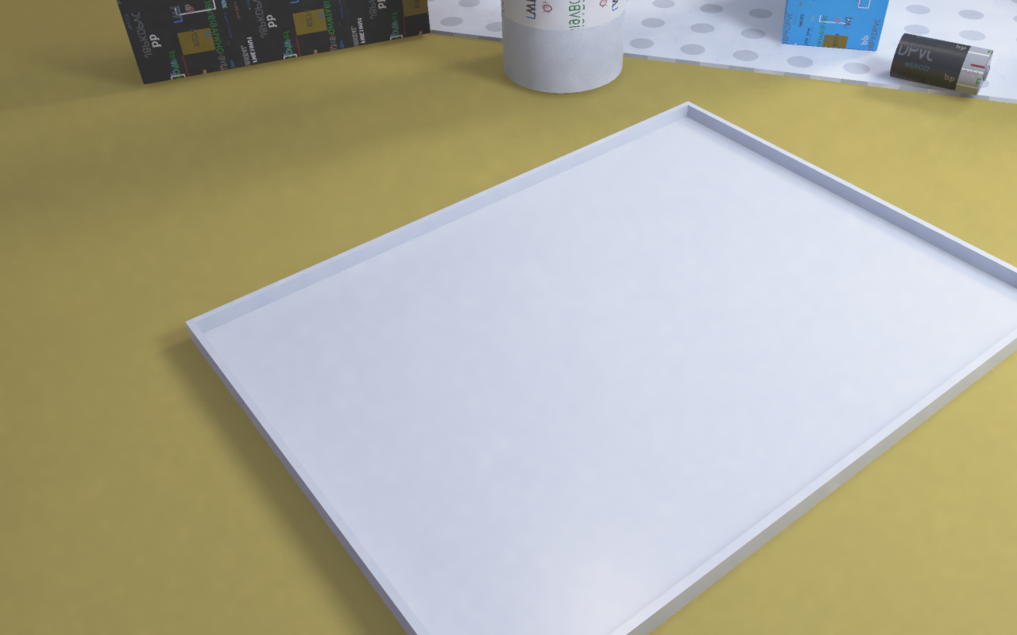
(1) What is the depth value of the battery at (941, 63)?
Solution: 529 mm.
(2) What's the range from the camera to the point at (955, 319)?
Solution: 391 mm.
(3) How far away from the viewer does the point at (422, 563) sit?
Solution: 309 mm.
(4) Determine the distance from the battery at (941, 63) to the point at (431, 228).
Solution: 316 mm.
(5) Out of the point at (949, 555) and the point at (431, 228), which one is the farther away?
Solution: The point at (431, 228).
(6) Does the point at (31, 621) lie farther from the camera than the point at (56, 410)? (yes/no)
Solution: No.
(7) Estimate, in the real 3D scene, the distance from the point at (31, 621) to the point at (949, 555).
Solution: 306 mm.
